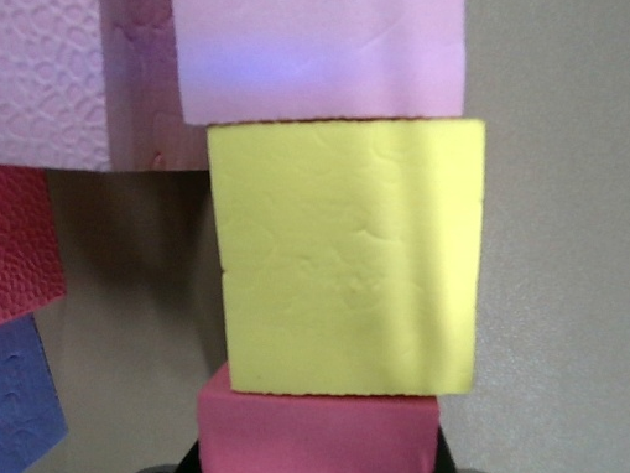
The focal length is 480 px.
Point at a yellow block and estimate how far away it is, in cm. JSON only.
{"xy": [349, 219], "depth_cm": 10.5}
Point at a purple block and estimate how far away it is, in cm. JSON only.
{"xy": [9, 415], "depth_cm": 16.3}
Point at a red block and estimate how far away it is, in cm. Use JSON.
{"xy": [9, 270], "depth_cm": 14.7}
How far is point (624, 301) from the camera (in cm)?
16.4
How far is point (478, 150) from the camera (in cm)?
10.1
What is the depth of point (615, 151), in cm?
15.3
